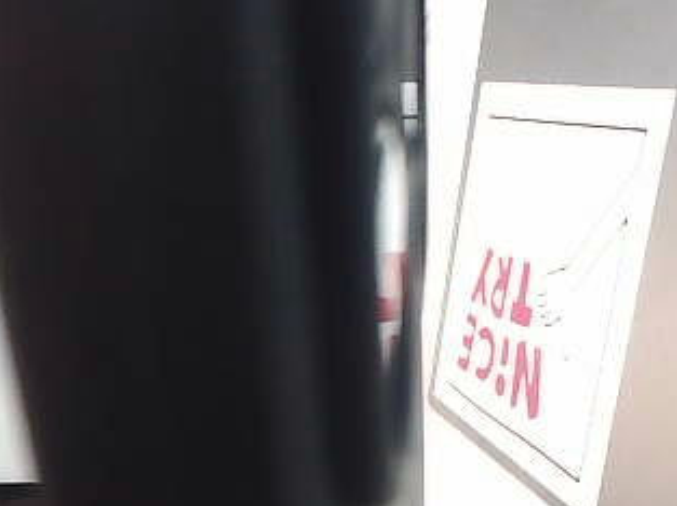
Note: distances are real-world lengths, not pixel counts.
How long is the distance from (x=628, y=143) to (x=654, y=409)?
0.06 meters

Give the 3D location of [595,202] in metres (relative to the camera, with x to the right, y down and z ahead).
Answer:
(0.057, -0.012, 0.216)

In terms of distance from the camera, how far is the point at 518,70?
0.26 metres

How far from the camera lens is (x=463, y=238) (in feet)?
0.92

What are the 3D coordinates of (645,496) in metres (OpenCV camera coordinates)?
(0.061, 0.048, 0.188)

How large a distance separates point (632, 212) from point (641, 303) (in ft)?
0.07

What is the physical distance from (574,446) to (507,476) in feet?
0.23

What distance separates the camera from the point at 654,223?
0.19 metres

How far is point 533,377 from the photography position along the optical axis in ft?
0.77

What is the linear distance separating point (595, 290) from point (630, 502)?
0.05 metres

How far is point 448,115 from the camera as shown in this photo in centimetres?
35.4

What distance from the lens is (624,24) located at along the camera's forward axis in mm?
213

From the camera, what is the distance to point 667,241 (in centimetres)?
18.9

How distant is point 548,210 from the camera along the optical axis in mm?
237

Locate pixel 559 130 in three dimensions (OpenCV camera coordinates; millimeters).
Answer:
(53, -30, 235)

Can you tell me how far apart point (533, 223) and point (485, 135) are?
4.2 cm

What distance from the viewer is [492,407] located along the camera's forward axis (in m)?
0.26
